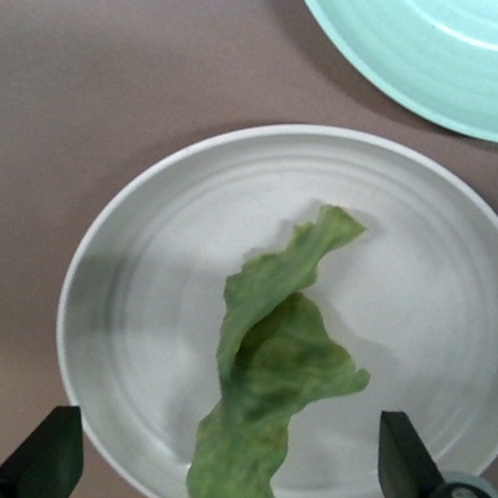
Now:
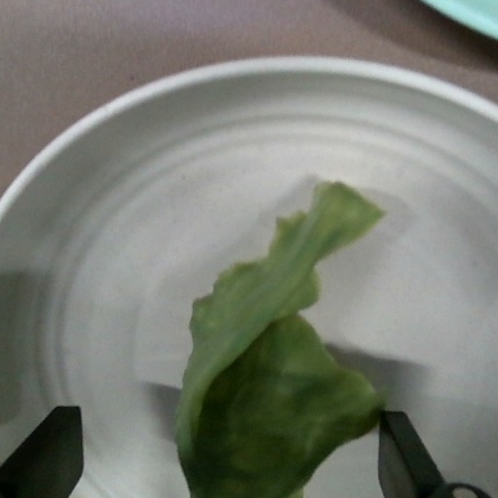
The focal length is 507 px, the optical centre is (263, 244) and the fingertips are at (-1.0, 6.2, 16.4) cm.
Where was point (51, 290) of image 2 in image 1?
[123, 268]
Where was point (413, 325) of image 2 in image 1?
[378, 299]
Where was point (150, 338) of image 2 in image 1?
[192, 301]
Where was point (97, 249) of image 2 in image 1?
[159, 240]
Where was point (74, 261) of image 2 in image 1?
[142, 248]
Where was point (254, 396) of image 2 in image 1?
[272, 348]
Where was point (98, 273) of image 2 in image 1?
[158, 256]
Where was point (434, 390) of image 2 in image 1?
[390, 345]
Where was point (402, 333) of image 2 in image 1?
[369, 304]
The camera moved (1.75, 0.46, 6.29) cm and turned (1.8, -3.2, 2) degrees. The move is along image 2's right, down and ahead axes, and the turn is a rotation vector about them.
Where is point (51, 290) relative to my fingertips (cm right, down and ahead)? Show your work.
In image 1: (123, 268)
Lens distortion: small
Corrected for the turn = (123, 268) rotated by (-1.8, 3.2, -2) degrees = (154, 288)
Disparity in x = 154 - 51 = 103 px
Pixels from centre = 154 - 263 = -109 px
Depth = (focal length * move right - pixels from centre * move ahead) / disparity = (507 * 1.75 - (-109) * 6.29) / 103 = (887.25 - (-685.61)) / 103 = 1572.86 / 103 = 15.3 cm
Right of the camera = (x - centre x) * depth / focal length = (51 - 263) * 15.3 / 507 = -6.4 cm
Down from the camera = (y - centre y) * depth / focal length = (290 - 244) * 15.3 / 507 = 1.4 cm
Offset = (right, down, depth) - fingertips = (-6.4, 1.4, 15.3) - (-1.0, 6.2, 16.4) = (-5.4, -4.8, -1.1) cm
Is that point where the fingertips would close? no
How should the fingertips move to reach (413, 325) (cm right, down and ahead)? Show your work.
In image 1: (378, 299)
Lens distortion: small, but there's too little parallax to triangulate reliably
Estimated depth ~ 14.7 cm
Right of the camera = (x - centre x) * depth / focal length = (413 - 263) * 14.7 / 507 = 4.3 cm
Down from the camera = (y - centre y) * depth / focal length = (325 - 244) * 14.7 / 507 = 2.3 cm
Offset = (right, down, depth) - fingertips = (4.3, 2.3, 14.7) - (-1.0, 6.2, 16.4) = (5.3, -3.9, -1.7) cm
Is that point where the fingertips would close? no
